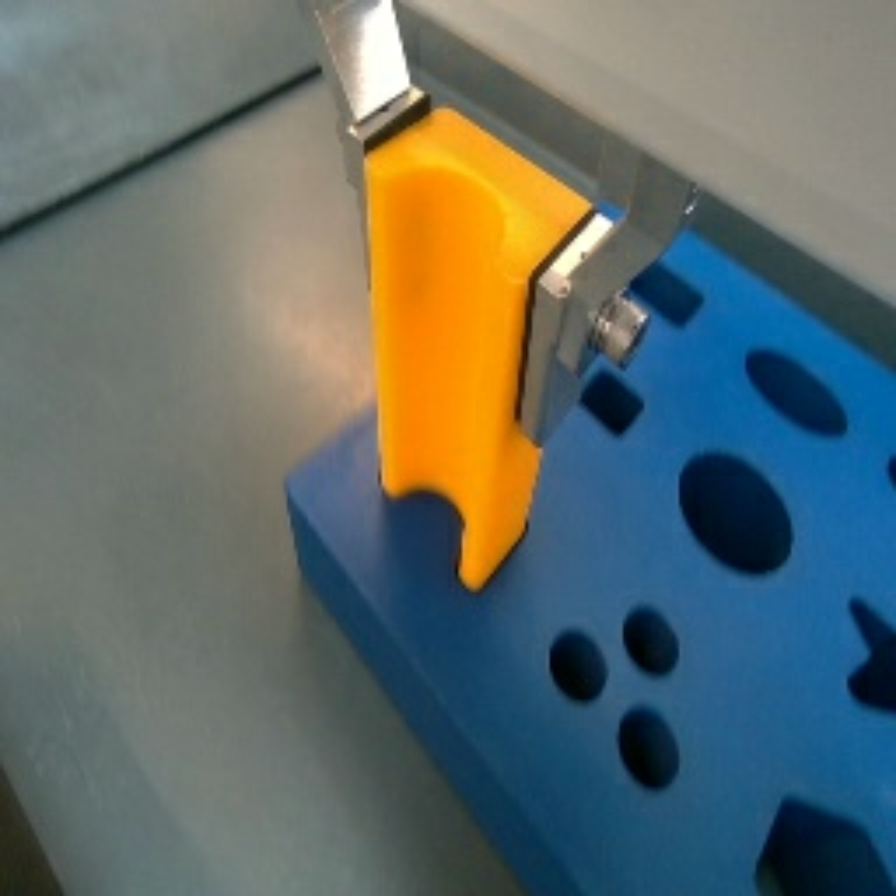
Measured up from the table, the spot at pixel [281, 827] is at 0 mm.
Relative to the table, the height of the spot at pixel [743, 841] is 49 mm.
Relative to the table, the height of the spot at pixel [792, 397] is 35 mm.
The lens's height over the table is 215 mm.
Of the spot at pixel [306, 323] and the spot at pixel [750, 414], the spot at pixel [750, 414] is higher.
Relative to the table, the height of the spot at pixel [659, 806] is 49 mm.
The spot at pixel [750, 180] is 178 mm above the table.
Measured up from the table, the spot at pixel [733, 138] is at 180 mm.
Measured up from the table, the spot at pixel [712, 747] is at 49 mm.
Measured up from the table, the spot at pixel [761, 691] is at 49 mm.
